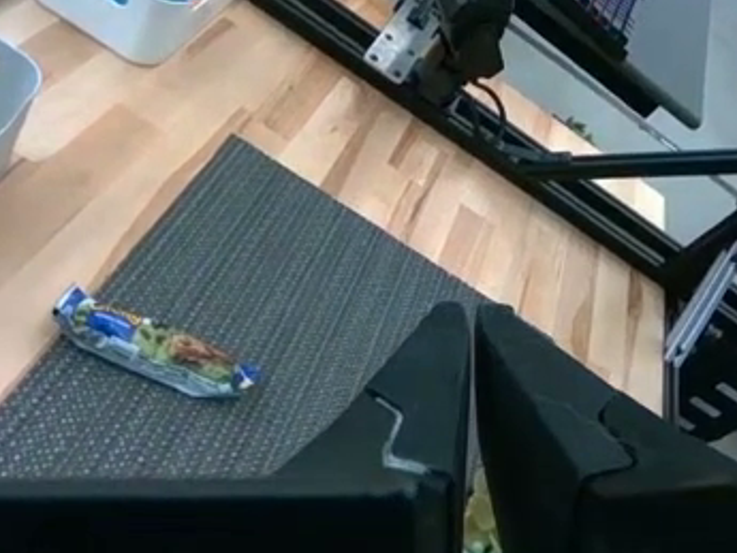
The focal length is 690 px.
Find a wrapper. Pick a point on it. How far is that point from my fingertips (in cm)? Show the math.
Where the fingertips would meet: pixel (471, 332), depth ≈ 11.0 cm
Wrapper: pixel (124, 336), depth ≈ 43.3 cm
Forward = object depth − fingertip depth = 43.3 − 11.0 = 32.3 cm
Right of the fingertips ≈ -18.8 cm
Down from the fingertips ≈ 5.9 cm
Straight-line distance = √(forward² + right² + down²) = √(32.3² + (-18.8)² + 5.9²) = 37.8 cm
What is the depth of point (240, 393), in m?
0.460
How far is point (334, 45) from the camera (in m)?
0.745
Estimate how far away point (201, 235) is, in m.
0.535
